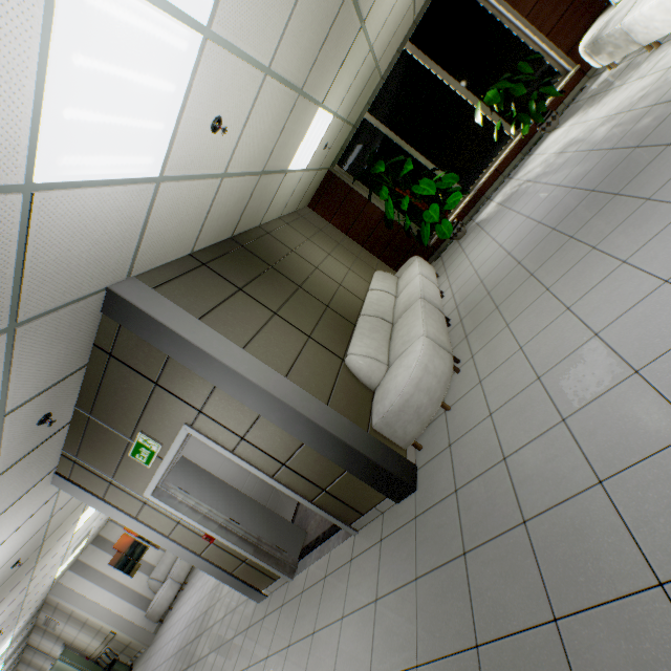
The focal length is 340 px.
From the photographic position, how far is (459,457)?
2.92 metres

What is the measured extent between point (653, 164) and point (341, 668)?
199 inches

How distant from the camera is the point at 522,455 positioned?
2346mm

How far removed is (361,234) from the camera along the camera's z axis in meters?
8.31

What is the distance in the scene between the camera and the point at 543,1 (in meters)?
5.90

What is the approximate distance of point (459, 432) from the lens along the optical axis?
10.3 ft

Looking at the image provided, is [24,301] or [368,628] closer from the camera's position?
[24,301]

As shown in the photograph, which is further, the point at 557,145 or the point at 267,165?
the point at 557,145

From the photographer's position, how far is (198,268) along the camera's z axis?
12.5ft

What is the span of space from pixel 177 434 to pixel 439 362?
2889 mm

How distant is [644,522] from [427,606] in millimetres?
1464

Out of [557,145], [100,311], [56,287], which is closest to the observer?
[56,287]

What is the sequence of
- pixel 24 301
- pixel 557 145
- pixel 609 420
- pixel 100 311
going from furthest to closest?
pixel 557 145 → pixel 100 311 → pixel 24 301 → pixel 609 420

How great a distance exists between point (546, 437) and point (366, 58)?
5.85 metres

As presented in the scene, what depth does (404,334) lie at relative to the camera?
168 inches

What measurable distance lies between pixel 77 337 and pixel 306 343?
7.09 ft

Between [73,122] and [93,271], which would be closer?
[73,122]

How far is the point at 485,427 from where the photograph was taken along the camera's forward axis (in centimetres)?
286

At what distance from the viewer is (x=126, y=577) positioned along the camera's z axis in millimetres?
10766

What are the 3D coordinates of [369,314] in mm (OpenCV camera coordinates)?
(528, -333, 5199)

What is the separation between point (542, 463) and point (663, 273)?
59.7 inches

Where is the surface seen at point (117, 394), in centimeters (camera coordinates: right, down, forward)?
(-224, 61, 346)

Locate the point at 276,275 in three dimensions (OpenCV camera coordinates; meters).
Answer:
(-0.84, -0.85, 4.74)
